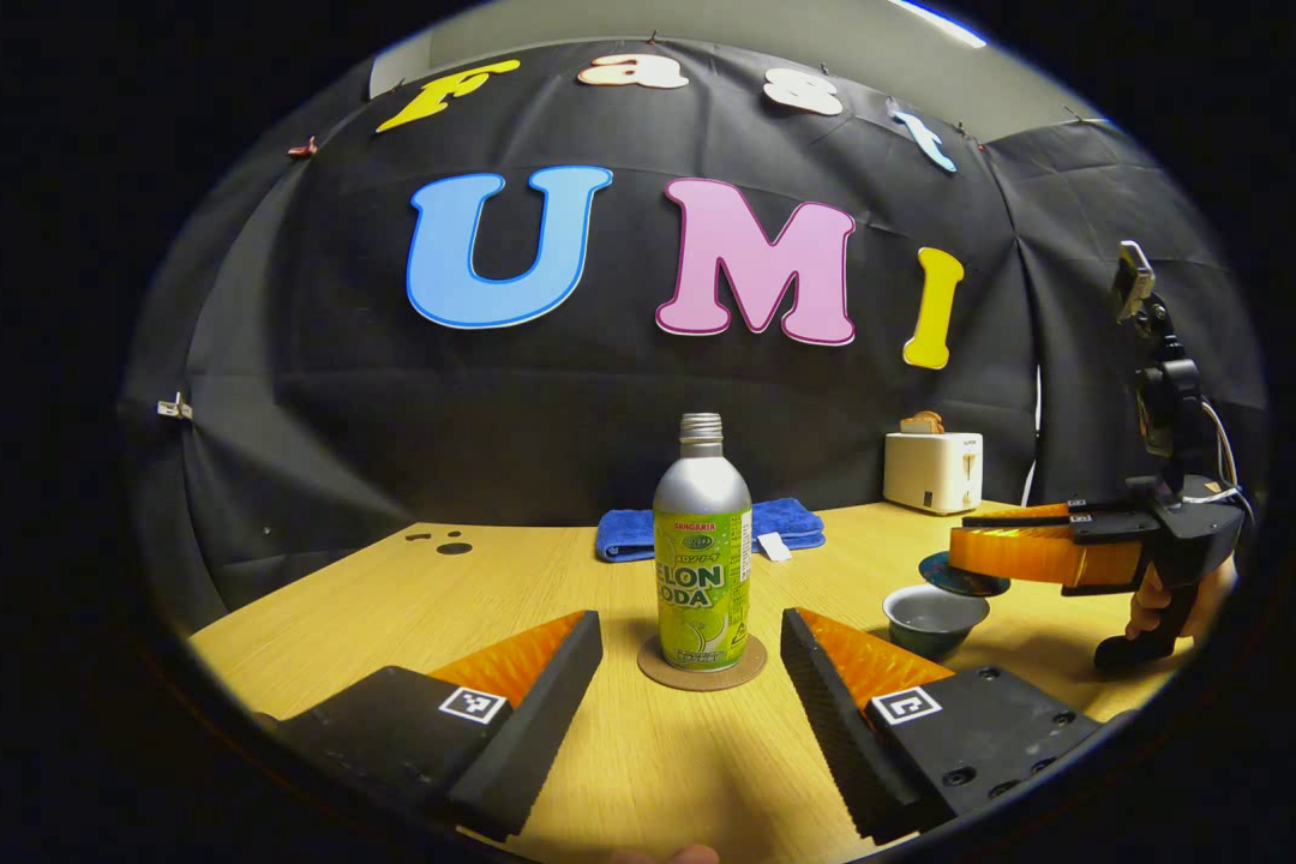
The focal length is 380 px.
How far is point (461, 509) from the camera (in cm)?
54.8
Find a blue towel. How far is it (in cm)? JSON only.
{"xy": [781, 517], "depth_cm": 57.5}
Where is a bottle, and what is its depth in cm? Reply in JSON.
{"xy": [701, 505], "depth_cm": 21.7}
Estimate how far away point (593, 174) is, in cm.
48.6
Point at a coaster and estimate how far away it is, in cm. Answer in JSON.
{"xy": [664, 673], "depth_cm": 23.1}
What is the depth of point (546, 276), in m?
0.502
